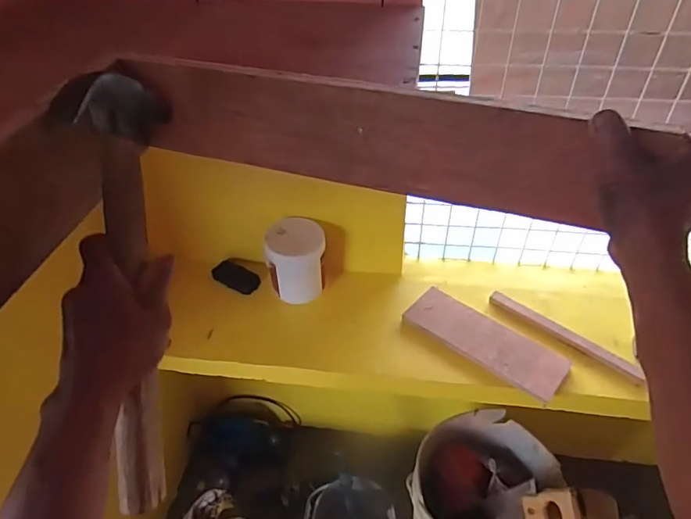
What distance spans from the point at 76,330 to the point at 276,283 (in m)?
0.63

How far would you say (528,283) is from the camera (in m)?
1.05

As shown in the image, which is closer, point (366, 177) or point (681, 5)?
point (366, 177)

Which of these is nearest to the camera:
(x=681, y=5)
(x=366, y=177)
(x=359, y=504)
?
(x=366, y=177)

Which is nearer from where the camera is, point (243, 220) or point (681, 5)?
point (681, 5)

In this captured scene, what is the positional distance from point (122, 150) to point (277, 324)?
649mm

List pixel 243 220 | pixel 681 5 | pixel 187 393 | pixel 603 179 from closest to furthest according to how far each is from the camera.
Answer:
pixel 603 179 → pixel 681 5 → pixel 243 220 → pixel 187 393

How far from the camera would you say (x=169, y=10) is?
2.227ft

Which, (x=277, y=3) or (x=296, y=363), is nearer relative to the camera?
(x=277, y=3)

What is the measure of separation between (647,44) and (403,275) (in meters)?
0.58

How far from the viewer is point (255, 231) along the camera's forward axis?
1.08 meters

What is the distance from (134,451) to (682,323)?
413 mm

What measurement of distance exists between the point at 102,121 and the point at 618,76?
30.01 inches

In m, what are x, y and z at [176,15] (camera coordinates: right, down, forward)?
(-0.243, -0.351, 0.681)

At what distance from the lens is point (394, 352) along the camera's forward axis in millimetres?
907

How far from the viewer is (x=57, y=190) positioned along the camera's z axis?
393mm

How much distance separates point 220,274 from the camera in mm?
1040

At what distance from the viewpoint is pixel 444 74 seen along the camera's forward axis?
788 mm

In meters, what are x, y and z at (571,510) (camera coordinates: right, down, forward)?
(0.398, 0.442, 0.835)

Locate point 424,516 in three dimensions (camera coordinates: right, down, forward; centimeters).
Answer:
(16.6, 54.4, 100.2)

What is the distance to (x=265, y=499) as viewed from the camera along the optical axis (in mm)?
1425

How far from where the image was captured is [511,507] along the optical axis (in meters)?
0.97

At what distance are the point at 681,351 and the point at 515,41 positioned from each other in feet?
1.92
